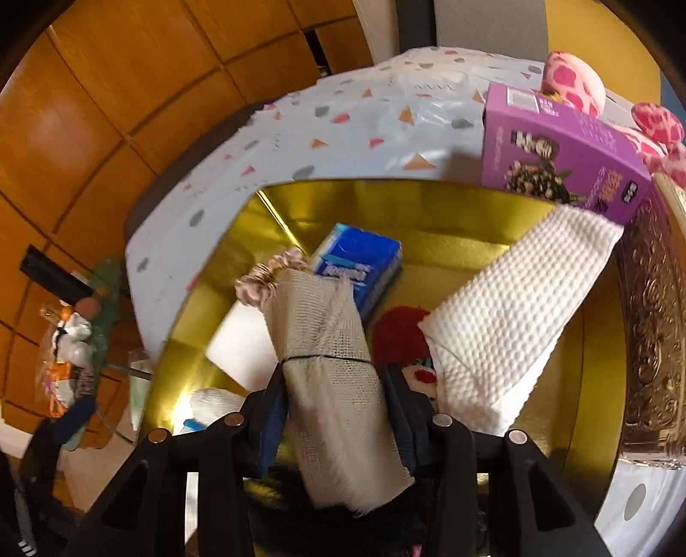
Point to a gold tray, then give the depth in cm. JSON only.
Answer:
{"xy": [386, 202], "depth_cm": 18.1}

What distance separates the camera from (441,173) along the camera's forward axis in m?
0.22

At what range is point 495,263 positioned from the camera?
0.10m

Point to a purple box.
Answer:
[558,159]

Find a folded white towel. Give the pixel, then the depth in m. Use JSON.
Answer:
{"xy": [510, 321], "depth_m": 0.088}

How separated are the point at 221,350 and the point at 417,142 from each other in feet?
0.93

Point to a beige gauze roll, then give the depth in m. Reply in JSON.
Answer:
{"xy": [335, 369], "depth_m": 0.102}

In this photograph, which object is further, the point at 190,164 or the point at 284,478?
the point at 190,164

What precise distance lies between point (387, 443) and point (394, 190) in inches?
6.09

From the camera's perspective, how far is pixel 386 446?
9.2 centimetres

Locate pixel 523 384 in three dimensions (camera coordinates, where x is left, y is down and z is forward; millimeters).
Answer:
(-72, 33, 79)

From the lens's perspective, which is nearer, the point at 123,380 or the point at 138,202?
the point at 138,202

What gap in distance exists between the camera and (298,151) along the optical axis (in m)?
0.32

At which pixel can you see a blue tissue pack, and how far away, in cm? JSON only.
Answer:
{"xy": [356, 262], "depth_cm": 16.5}

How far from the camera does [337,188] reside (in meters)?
0.19

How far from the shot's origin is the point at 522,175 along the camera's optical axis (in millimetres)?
120

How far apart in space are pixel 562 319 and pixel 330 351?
9.3 cm

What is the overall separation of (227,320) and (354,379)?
0.400 ft

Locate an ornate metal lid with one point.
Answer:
(652, 326)

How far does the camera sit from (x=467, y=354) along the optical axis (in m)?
0.10

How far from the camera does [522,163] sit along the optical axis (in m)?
0.11

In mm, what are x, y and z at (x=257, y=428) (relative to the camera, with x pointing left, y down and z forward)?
(25, 40, 72)

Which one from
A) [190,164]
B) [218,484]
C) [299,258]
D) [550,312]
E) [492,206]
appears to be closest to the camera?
[218,484]
